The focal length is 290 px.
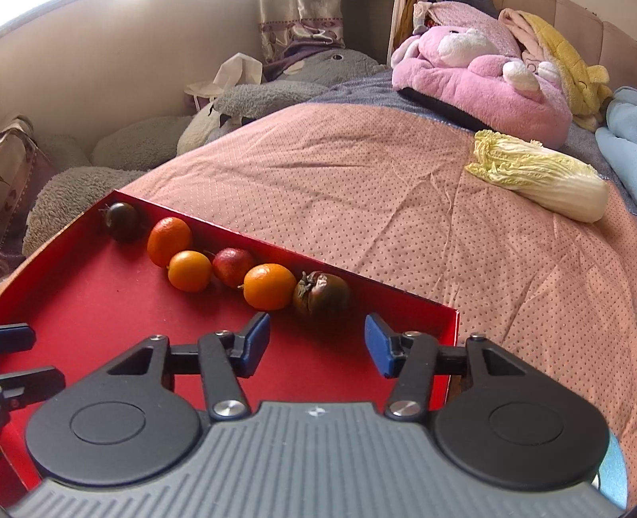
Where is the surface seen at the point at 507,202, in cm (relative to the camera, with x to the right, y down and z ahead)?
(21.9, -5.5, 29.2)

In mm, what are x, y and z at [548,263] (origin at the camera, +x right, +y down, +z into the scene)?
(232, 14, 233)

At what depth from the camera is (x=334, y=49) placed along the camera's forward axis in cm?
111.7

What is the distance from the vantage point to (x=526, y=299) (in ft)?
0.70

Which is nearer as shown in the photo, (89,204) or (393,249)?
(393,249)

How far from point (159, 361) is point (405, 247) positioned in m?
0.22

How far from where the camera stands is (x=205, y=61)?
107.6cm

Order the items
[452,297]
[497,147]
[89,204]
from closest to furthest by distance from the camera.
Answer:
[452,297] < [497,147] < [89,204]

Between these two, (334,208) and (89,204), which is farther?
(89,204)

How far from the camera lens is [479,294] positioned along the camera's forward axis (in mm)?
221

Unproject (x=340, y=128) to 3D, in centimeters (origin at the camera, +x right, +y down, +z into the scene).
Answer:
(3.2, -17.0, 39.2)

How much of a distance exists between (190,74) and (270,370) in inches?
52.26

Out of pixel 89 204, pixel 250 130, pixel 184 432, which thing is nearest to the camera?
pixel 184 432

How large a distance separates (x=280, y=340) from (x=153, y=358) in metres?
0.13

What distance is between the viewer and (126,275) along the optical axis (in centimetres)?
21.8

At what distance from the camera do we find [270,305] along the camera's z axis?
0.19m

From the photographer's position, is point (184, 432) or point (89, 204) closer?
point (184, 432)

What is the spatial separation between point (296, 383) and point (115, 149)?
0.99m

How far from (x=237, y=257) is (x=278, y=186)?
0.420ft

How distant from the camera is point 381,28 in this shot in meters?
1.42

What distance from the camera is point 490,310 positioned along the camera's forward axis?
0.685ft

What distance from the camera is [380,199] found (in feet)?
0.98

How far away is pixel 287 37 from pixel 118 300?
1.48 meters
